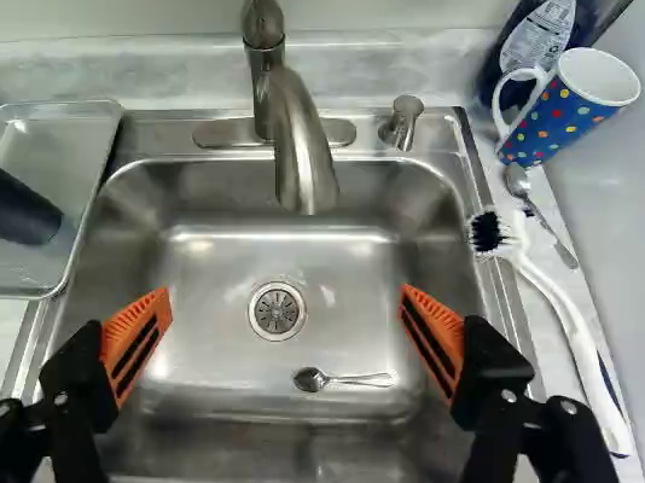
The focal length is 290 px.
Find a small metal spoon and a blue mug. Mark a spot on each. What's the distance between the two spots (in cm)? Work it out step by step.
Small metal spoon: at (309, 378), depth: about 51.6 cm
Blue mug: at (588, 85), depth: about 32.2 cm
Gap in the image plane: about 53.1 cm
Depth gap = 51.6 - 32.2 = 19.4 cm
Distance = sqrt(gap in the image plane^2 + depth gap^2) = sqrt(53.1^2 + 19.4^2) = 56.5 cm
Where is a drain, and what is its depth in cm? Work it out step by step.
Location: (277, 306)
Opposite edges: (277, 281), (277, 341)
Apparent size = 341 - 281 = 60 px
Real size: about 11.3 cm
Depth = focal length * real size / apparent size = 290 * 11.3 / 60 = 54.6 cm
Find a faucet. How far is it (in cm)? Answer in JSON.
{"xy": [288, 123], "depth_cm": 21.9}
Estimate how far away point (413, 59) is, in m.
0.428
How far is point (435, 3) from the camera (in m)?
0.382
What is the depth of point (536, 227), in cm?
37.7
